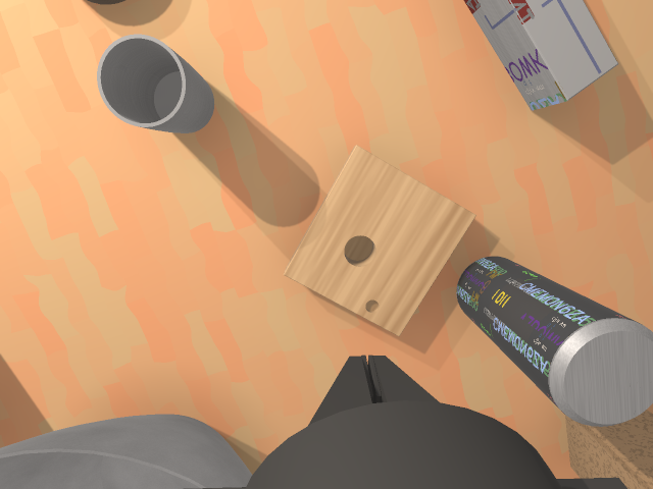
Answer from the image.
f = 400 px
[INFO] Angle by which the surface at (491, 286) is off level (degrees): 90
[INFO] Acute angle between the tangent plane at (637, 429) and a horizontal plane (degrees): 90
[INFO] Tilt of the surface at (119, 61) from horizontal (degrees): 90
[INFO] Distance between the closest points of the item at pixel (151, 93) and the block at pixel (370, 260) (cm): 9.6
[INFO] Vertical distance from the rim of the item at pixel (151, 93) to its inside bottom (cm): 6.4
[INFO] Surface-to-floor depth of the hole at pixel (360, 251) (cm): 1.9
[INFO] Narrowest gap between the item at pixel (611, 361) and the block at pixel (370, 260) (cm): 2.1
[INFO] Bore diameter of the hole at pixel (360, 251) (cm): 2.2
